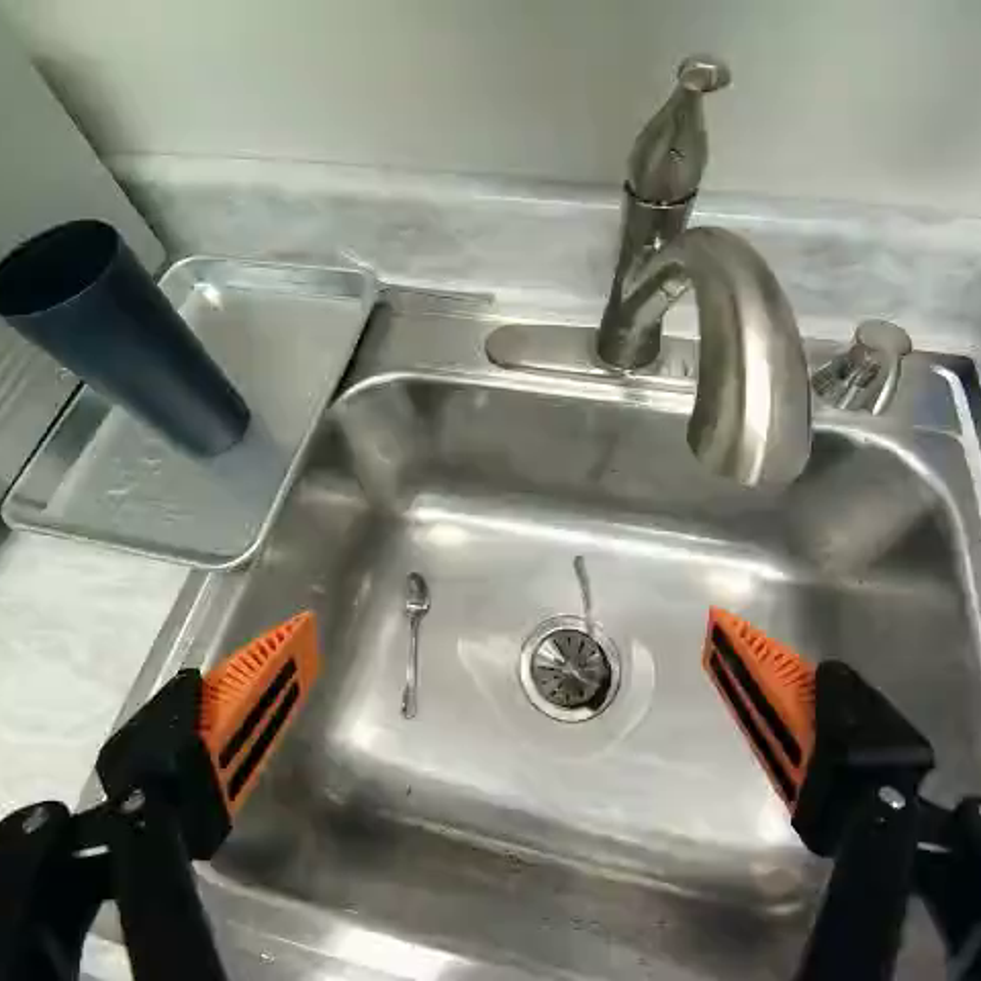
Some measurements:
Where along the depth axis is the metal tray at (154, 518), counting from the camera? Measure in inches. 16.1in
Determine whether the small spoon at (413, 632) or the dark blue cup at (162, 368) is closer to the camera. The dark blue cup
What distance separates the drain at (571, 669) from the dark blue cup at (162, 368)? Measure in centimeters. 46.9cm
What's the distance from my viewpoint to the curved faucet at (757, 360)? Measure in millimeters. 201mm
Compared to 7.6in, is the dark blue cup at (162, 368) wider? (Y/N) N
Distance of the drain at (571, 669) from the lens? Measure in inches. 21.6in
